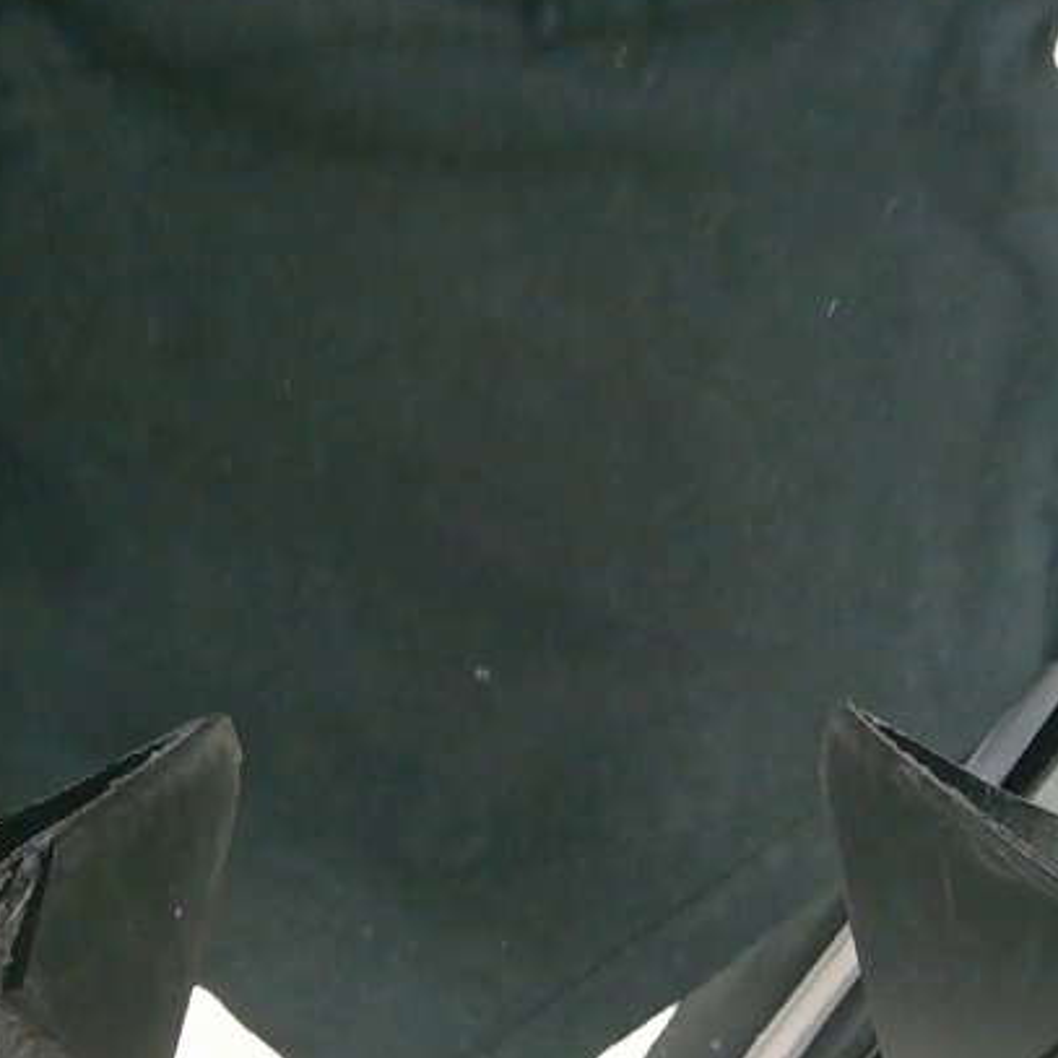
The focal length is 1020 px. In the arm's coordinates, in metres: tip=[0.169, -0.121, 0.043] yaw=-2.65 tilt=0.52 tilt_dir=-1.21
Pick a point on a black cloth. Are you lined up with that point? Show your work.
Black cloth: at (497, 401)
Where the gripper would land: (513, 645)
Error right in the image ≈ -0.001 m
Error up in the image ≈ 0.044 m
Image right, in the arm's axes = (cos(yaw), sin(yaw)) = (cos(-2.65), sin(-2.65)) = (-0.882, -0.472)
Image up, in the arm's axes = (-sin(yaw), cos(yaw)) = (0.472, -0.882)
Move = error right * image right + error up * image up = -0.001 * (-0.882, -0.472) + 0.044 * (0.472, -0.882) = (0.022, -0.038) m
New position = tip + move = (0.169, -0.121) + (0.022, -0.038) = (0.191, -0.159) m
Length of the move = sqrt(0.022^2 + (-0.038)^2) = 0.044 m
Lined up (within 0.02 m)? 0.044 >= 0.02, so no
